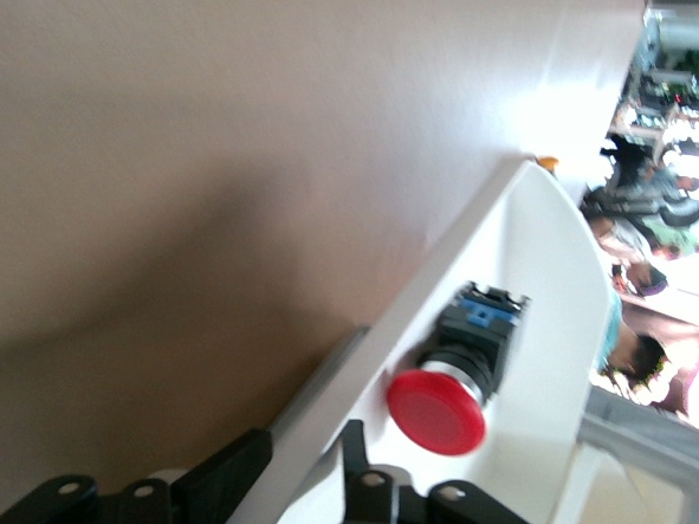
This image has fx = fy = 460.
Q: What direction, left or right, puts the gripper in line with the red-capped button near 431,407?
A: That's right.
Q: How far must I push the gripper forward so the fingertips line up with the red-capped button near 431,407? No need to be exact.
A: About 2 centimeters.
